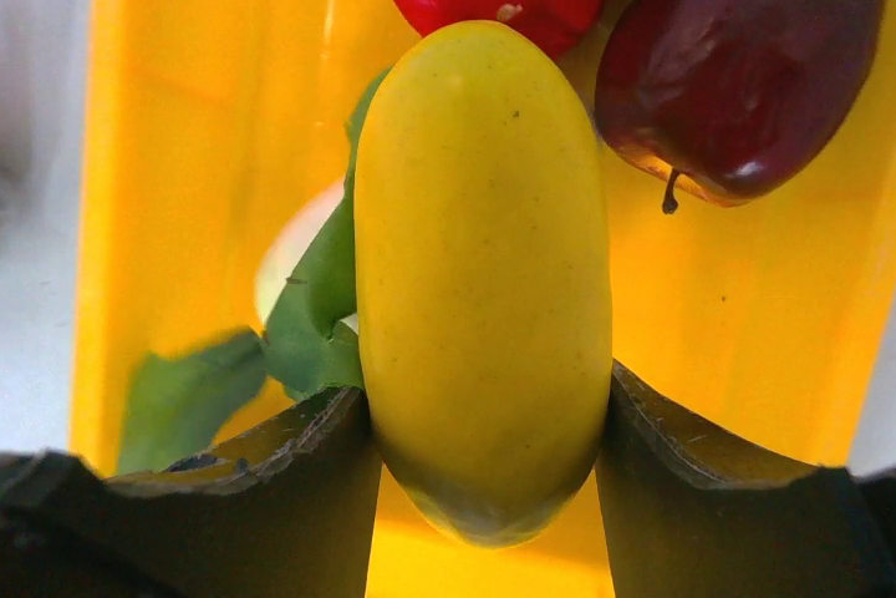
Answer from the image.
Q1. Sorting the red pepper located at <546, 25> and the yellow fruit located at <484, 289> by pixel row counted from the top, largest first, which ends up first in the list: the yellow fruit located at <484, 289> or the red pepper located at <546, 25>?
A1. the yellow fruit

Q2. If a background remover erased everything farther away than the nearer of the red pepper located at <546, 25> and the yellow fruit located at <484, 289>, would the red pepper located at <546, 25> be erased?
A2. yes

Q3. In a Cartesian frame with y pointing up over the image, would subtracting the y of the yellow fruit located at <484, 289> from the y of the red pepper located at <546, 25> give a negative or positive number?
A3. positive

